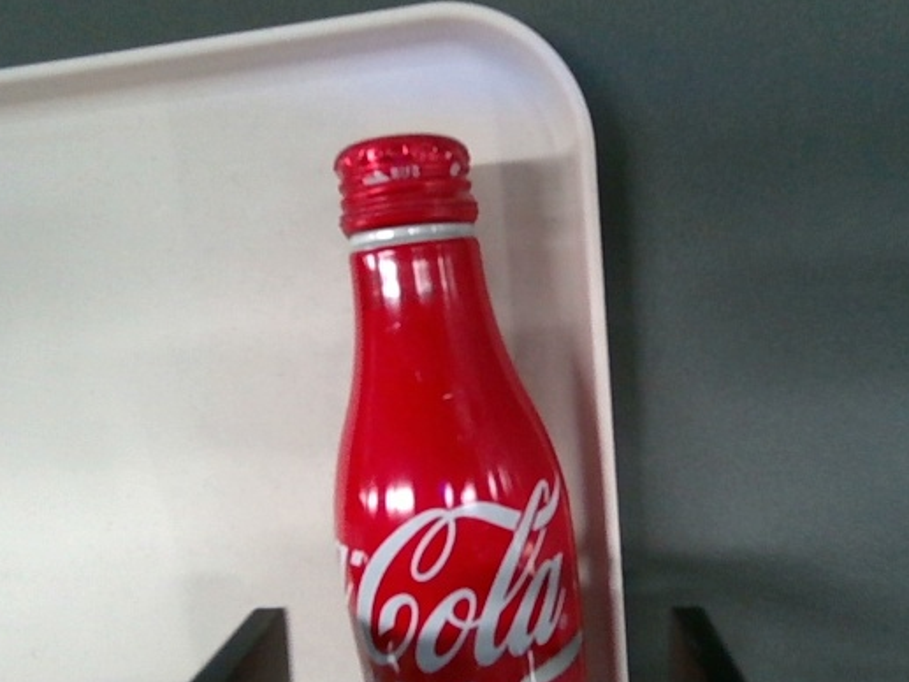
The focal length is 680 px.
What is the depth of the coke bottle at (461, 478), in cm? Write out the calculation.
Actual size ≈ 4.9 cm
Opposite edges: (335, 495), (560, 465)
Size in pixels = √((560 - 335)² + (495 - 465)²) = 227 px
Depth = focal length · actual size / size in pixels = 680 · 4.9 / 227 = 14.7 cm
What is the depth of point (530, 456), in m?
0.141
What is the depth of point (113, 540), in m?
0.199
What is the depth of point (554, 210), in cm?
16.7
